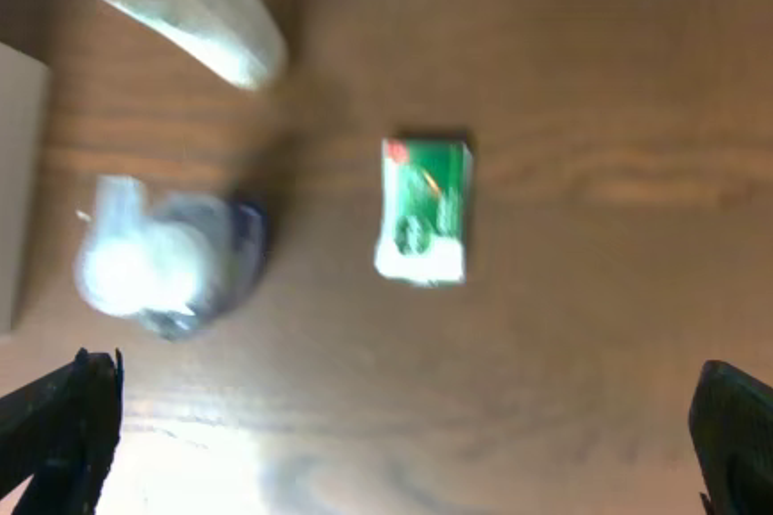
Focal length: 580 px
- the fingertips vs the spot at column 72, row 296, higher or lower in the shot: lower
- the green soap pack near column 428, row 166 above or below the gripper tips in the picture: above
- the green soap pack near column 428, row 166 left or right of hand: right
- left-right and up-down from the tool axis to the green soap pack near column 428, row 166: right by 1.4 cm; down by 7.1 cm
